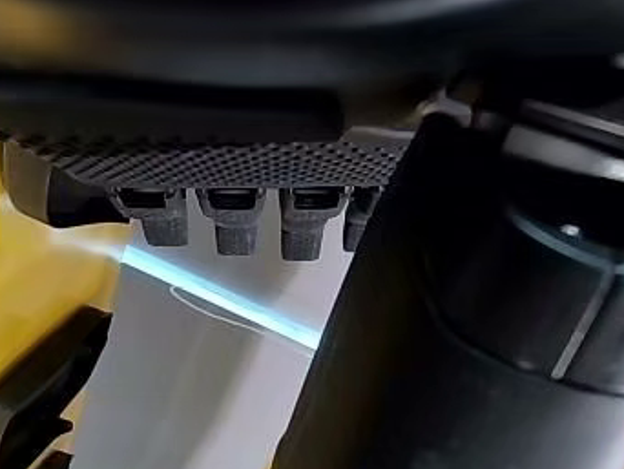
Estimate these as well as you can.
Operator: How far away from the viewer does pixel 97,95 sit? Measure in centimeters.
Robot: About 6.1 centimeters from the camera.
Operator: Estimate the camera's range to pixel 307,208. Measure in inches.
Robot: The depth is 5.1 inches.
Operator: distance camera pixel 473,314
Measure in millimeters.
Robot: 55 millimeters or so.
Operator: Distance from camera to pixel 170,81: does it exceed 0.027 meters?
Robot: yes
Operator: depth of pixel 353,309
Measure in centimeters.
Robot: Looks like 6.6 centimeters.
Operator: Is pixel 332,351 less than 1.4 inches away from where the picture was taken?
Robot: no
